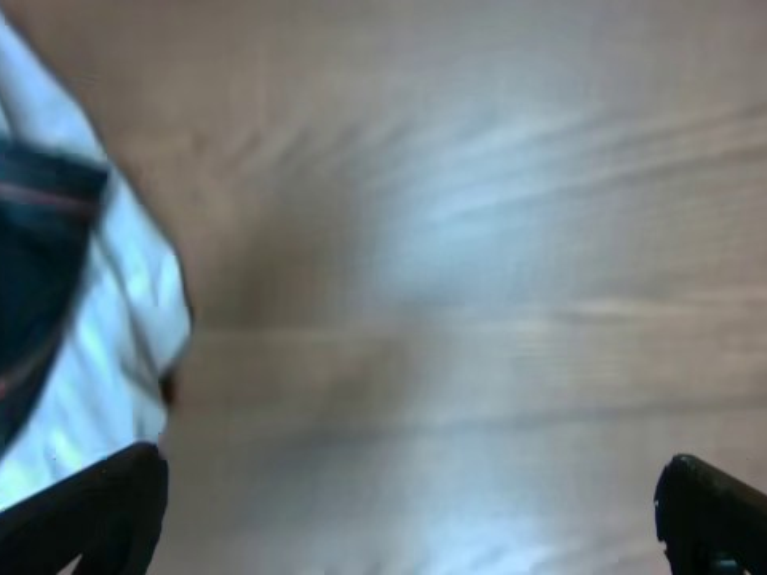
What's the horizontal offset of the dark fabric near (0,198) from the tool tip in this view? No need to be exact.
7 in left
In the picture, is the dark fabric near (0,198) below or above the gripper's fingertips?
above
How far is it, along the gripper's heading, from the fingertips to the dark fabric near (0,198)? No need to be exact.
5 in
